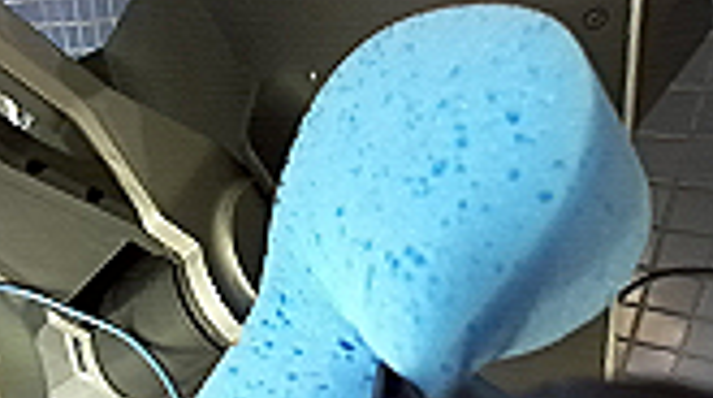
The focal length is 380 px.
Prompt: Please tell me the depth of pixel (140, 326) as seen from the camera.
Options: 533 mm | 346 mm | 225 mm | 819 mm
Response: 225 mm

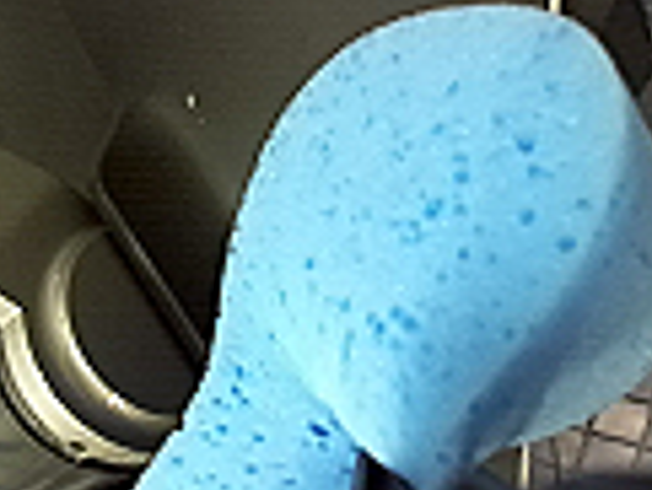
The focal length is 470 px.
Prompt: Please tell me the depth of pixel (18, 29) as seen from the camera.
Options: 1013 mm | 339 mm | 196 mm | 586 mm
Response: 339 mm

